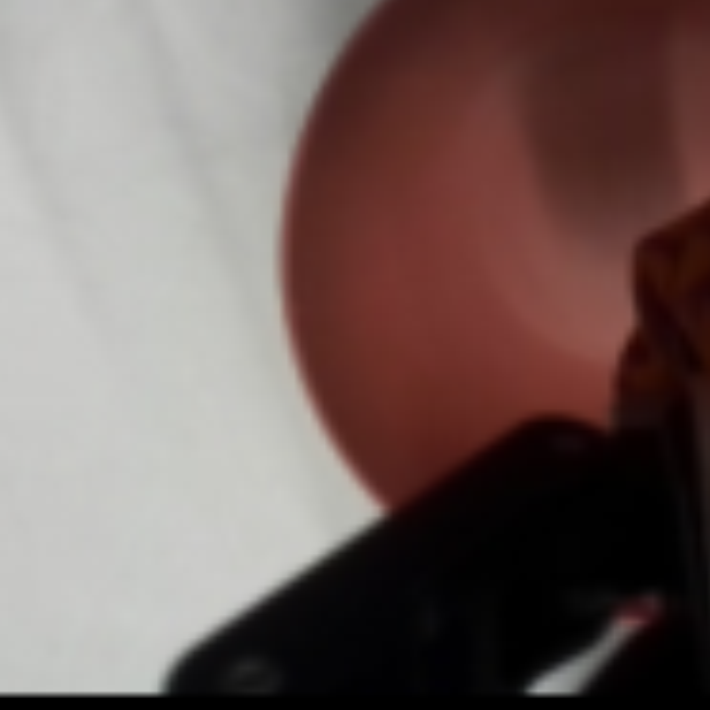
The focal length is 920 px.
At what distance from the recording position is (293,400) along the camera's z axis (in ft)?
0.960

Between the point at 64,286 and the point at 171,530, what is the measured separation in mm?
83

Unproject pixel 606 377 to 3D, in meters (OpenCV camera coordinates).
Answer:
(0.074, 0.008, 0.267)

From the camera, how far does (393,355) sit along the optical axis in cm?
24.4

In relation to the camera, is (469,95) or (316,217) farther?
(469,95)

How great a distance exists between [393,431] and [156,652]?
0.141 meters

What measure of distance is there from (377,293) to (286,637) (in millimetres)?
158

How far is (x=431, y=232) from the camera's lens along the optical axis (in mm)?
252

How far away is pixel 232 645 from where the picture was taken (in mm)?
89

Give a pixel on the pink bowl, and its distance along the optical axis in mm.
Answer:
(515, 217), 255 mm

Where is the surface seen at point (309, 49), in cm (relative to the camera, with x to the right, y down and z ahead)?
(-1.3, -8.4, 25.3)

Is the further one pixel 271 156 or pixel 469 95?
pixel 271 156

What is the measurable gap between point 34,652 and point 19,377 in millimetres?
96

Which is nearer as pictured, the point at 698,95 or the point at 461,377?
the point at 698,95

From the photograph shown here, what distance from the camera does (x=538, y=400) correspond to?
267 mm

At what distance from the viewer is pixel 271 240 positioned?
0.275 metres

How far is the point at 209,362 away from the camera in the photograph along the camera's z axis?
11.55 inches

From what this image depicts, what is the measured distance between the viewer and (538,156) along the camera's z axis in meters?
0.248
